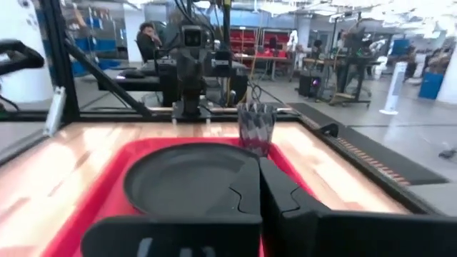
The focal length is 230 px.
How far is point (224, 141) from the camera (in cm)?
58.0
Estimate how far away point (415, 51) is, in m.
4.688
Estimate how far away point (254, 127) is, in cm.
49.7
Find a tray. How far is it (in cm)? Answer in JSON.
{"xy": [103, 203], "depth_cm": 35.8}
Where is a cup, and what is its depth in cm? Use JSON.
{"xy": [255, 113], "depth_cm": 48.7}
